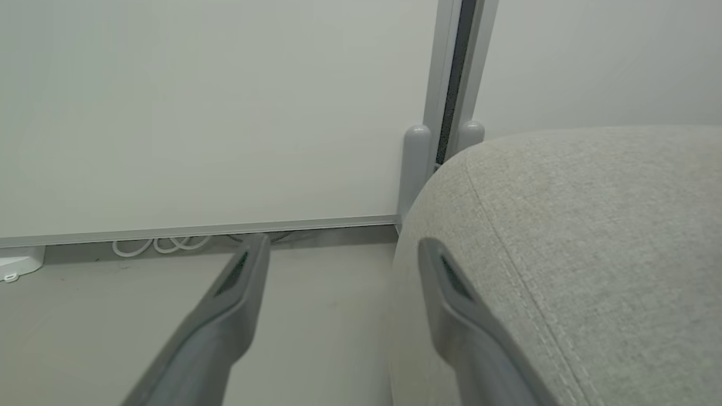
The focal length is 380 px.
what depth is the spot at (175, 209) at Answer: 58.7 centimetres
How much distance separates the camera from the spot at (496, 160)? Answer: 27.4 centimetres
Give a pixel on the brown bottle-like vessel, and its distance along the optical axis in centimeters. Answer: There isn't a brown bottle-like vessel in this view.
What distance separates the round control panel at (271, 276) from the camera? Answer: There isn't a round control panel in this view.
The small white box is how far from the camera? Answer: 59.5 centimetres
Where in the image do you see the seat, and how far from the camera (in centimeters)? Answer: (627, 262), 17.0 centimetres
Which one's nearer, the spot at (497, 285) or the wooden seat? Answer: I can't find the wooden seat in this picture.
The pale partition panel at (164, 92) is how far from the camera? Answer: 48.5 centimetres
